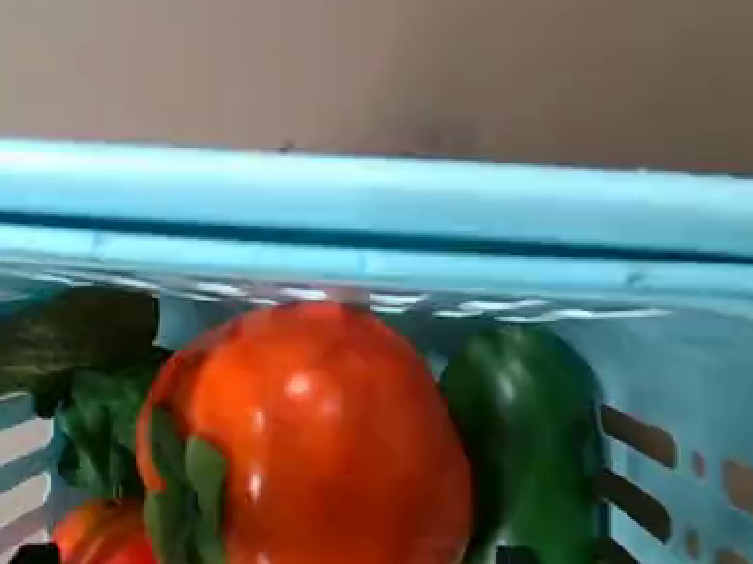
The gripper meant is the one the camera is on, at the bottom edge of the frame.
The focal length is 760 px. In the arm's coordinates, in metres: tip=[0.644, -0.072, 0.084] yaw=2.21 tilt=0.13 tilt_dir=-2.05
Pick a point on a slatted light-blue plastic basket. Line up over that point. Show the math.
Slatted light-blue plastic basket: at (440, 181)
Spot straight below the gripper: (284, 554)
Error right in the picture ~ 0.027 m
Error up in the picture ~ 0.066 m
Picture right, in the arm's axes = (cos(yaw), sin(yaw)) = (cos(2.21), sin(2.21)) = (-0.597, 0.803)
Picture up, in the arm's axes = (-sin(yaw), cos(yaw)) = (-0.803, -0.597)
Move = error right * picture right + error up * picture up = 0.027 * (-0.597, 0.803) + 0.066 * (-0.803, -0.597) = (-0.069, -0.018) m
New position = tip + move = (0.644, -0.072) + (-0.069, -0.018) = (0.575, -0.090) m
Distance to move = sqrt((-0.069)**2 + (-0.018)**2) = 0.071 m
Lined up already (within 0.02 m)? 0.071 >= 0.02, so no
